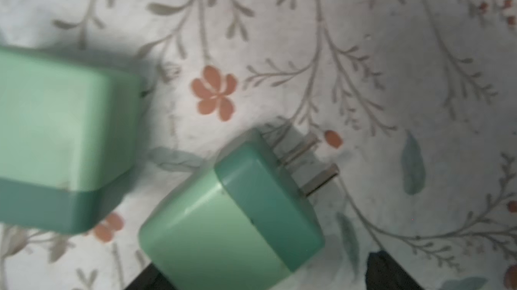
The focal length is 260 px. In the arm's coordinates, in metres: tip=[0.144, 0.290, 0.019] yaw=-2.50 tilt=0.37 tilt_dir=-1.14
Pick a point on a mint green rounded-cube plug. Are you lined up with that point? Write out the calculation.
Mint green rounded-cube plug: pixel (37, 159)
Spot straight below the gripper: (279, 246)
Offset right in the image ≈ -0.068 m
Offset up in the image ≈ 0.043 m
Image right, in the arm's axes = (cos(yaw), sin(yaw)) = (cos(-2.50), sin(-2.50)) = (-0.801, -0.598)
Image up, in the arm's axes = (-sin(yaw), cos(yaw)) = (0.598, -0.801)
Move = offset right × image right + offset up × image up = -0.068 × (-0.801, -0.598) + 0.043 × (0.598, -0.801) = (0.080, 0.006) m
New position = tip + move = (0.144, 0.290) + (0.080, 0.006) = (0.224, 0.296) m
Distance to move = √(0.080² + 0.006²) = 0.080 m
Lined up (within 0.02 m)? 0.080 ≥ 0.02, so no
